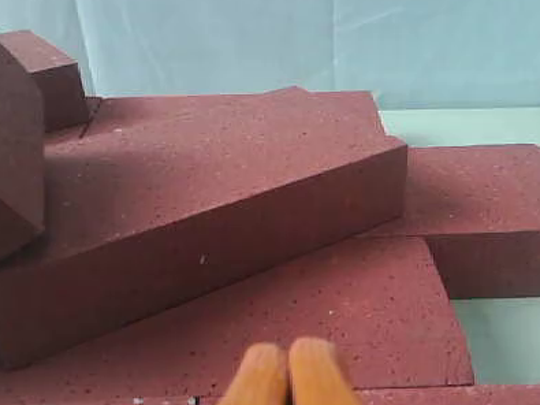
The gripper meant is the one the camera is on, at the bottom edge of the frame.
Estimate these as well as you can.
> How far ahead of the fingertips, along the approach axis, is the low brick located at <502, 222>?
around 0.279 metres
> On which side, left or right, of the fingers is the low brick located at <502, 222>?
right
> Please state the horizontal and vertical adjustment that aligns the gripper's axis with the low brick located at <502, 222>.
right 0.130 metres, then down 0.076 metres
